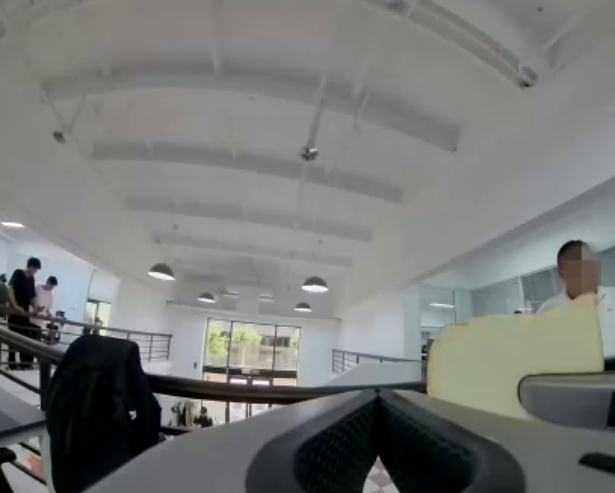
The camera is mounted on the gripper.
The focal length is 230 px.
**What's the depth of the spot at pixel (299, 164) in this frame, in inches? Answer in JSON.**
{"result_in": 139.7}

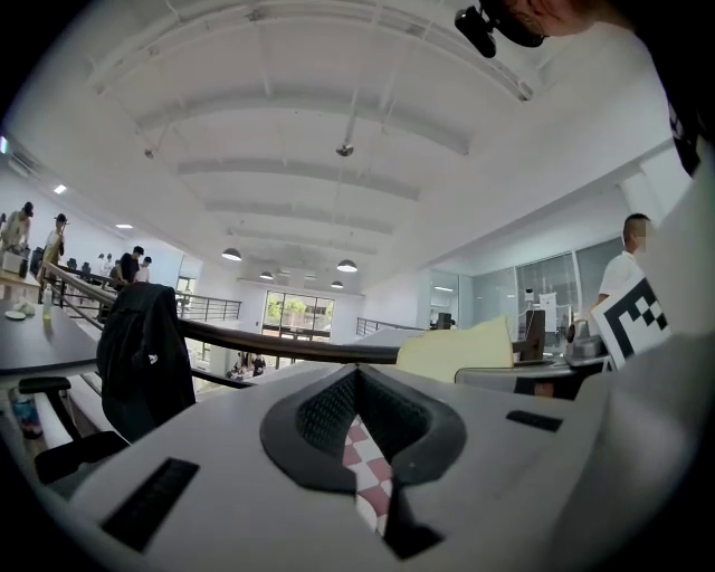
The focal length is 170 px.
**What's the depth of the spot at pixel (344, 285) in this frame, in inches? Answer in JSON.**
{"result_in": 255.3}

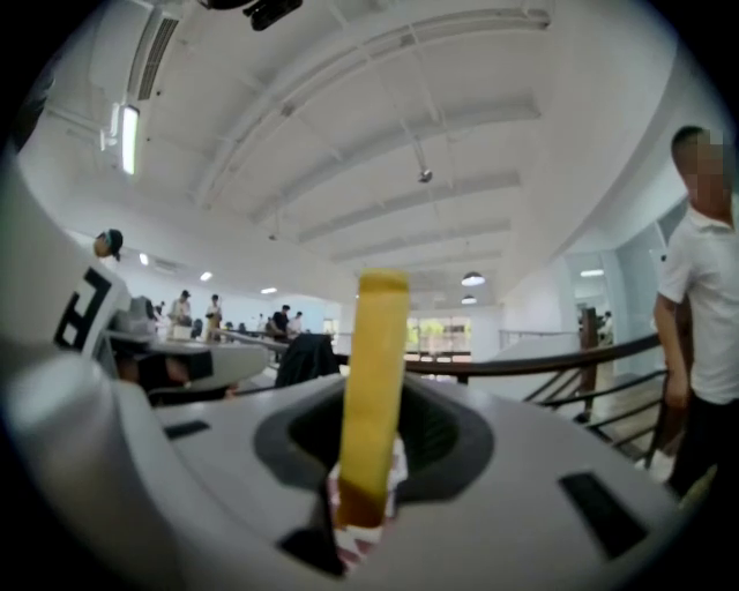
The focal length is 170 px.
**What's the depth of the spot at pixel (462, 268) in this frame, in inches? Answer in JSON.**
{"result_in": 208.5}

